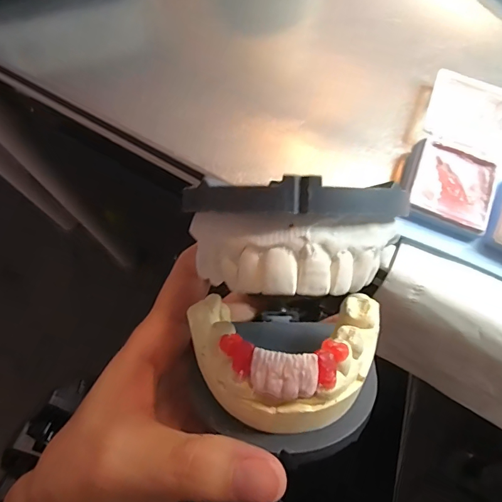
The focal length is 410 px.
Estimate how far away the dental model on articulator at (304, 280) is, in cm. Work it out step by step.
Edge pixels: (297, 176), (295, 452)
True span ≈ 8.2 cm
Apparent span = √((297 − 295)² + (452 − 176)²) = 276 px
Distance from the camera = focal length × true span / apparent span = 410 × 8.2 / 276 = 12.2 cm
